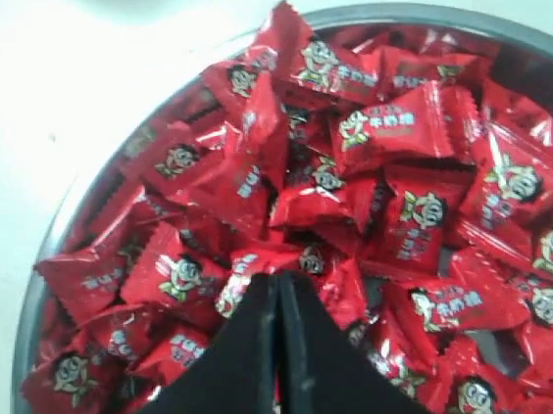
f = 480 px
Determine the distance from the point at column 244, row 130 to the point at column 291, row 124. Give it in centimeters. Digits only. 2.3
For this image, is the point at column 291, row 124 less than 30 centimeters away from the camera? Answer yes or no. yes
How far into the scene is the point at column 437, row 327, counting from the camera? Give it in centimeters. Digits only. 16.2
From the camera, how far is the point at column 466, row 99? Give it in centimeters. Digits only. 17.1
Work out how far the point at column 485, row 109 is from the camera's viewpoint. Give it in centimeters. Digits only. 16.1
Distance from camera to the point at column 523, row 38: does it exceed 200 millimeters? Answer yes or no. no
